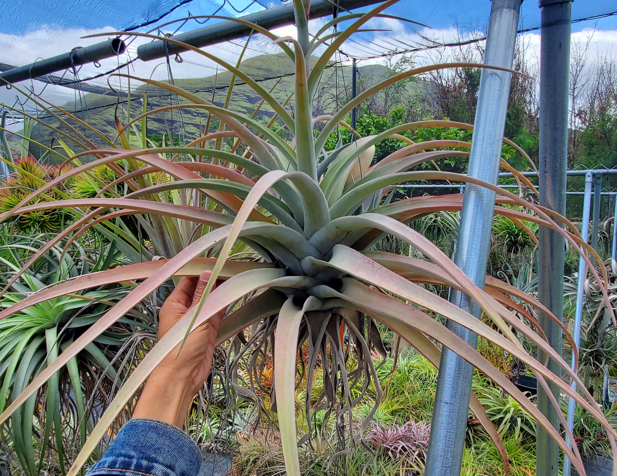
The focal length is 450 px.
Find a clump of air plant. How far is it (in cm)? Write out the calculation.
Location: (400, 440)
Endpoints: (363, 438), (428, 441)
Apparent size = √((428 − 363)² + (441 − 438)²) = 65 px
Physical size ≈ 27.0 cm
Distance = focal length × physical size / apparent size = 450 × 27.0 / 65 = 186.9 cm
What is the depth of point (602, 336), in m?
2.096
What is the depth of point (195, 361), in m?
0.674
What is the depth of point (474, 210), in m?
0.521
